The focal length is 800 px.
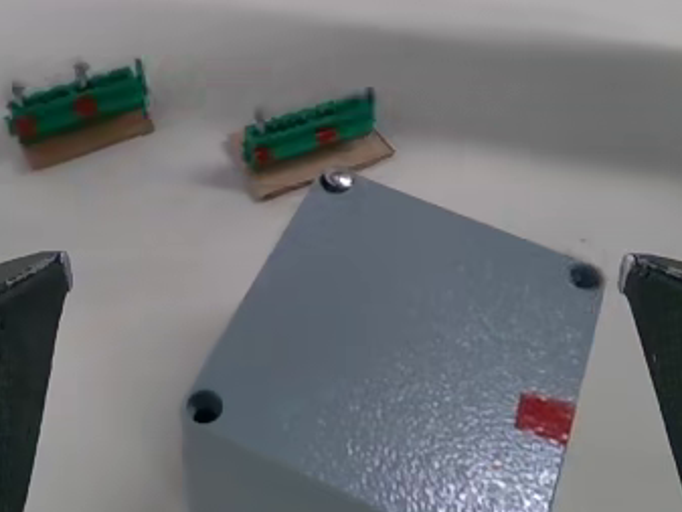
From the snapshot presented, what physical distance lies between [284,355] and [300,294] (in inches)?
0.60

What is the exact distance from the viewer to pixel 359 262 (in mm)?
181

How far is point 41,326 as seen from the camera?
0.296 ft

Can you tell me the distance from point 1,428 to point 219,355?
87mm

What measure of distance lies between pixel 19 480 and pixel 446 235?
0.125 m

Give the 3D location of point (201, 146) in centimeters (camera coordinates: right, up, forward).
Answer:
(-4.9, 3.8, 27.6)

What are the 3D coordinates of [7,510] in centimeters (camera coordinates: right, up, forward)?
(-3.3, -2.5, 7.8)

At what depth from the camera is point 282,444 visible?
154mm

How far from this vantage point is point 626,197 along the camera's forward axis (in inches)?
11.15

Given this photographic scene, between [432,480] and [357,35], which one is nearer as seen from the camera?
[432,480]

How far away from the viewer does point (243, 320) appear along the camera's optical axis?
16.8 centimetres

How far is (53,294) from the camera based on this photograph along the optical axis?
0.095m

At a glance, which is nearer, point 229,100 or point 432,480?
point 432,480

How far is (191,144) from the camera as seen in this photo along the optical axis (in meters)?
0.276

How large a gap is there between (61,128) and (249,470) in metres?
0.149

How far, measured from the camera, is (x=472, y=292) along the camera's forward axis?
7.12 inches

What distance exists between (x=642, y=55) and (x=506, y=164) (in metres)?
0.094

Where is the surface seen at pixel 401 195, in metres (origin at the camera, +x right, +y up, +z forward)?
(0.014, 0.015, 0.193)

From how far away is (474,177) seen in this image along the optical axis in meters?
0.282
